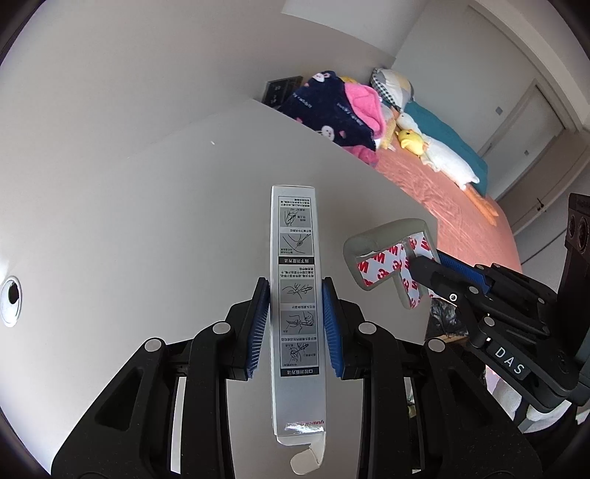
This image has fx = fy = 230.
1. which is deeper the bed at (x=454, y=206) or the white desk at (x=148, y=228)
bed
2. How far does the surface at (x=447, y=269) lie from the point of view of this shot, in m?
0.121
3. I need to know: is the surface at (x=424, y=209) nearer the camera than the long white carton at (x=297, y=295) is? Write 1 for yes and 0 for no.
0
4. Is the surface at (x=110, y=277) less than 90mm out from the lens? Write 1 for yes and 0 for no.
0
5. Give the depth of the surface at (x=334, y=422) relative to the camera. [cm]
17.4
